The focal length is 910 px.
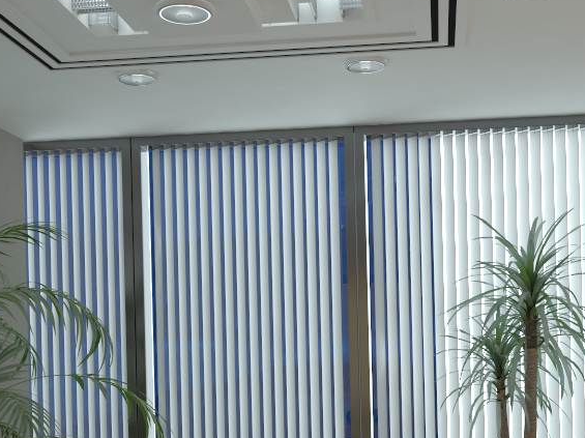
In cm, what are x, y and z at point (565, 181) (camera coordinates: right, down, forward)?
(179, -25, 600)

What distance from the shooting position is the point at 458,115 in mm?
5961

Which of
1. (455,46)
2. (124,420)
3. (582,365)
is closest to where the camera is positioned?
(455,46)

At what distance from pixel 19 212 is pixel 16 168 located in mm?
293

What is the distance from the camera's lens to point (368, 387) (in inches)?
232

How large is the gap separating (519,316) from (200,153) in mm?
2486

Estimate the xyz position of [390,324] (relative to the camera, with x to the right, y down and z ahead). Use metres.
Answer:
(0.66, 0.70, 6.06)

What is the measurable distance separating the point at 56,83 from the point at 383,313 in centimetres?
245

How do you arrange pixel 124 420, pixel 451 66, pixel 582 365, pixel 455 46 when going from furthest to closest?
1. pixel 124 420
2. pixel 582 365
3. pixel 451 66
4. pixel 455 46

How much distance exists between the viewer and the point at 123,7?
3940 mm

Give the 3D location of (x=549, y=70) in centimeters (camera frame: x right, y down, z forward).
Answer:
(140, -80, 509)

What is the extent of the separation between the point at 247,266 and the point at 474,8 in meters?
2.68

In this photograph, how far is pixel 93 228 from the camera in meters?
6.54

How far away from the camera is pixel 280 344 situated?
6.14m

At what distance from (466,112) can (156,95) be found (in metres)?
1.92

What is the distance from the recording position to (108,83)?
526 cm

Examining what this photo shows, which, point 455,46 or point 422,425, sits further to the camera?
point 422,425

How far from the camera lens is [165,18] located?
3744 millimetres

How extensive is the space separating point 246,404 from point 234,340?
45 cm

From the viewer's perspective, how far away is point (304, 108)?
5.77 m

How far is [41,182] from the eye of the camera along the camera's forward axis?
6.58m

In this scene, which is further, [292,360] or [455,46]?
[292,360]
